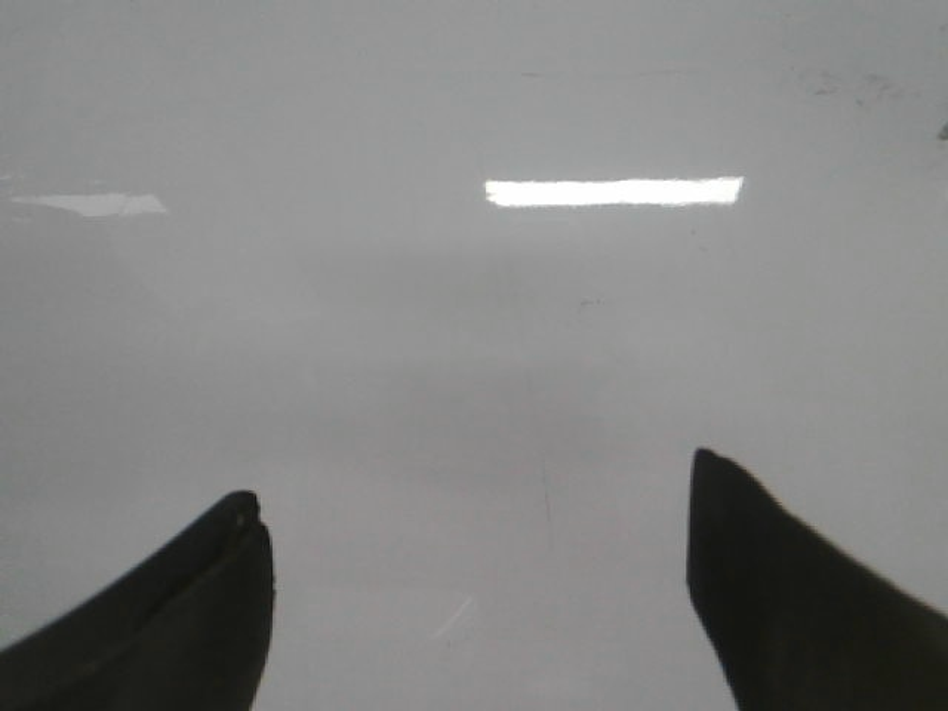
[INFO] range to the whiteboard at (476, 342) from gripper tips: 0.223 meters
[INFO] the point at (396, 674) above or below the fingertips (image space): below
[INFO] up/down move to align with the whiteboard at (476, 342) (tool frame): down: 0.049 meters
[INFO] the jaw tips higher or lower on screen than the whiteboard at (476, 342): lower
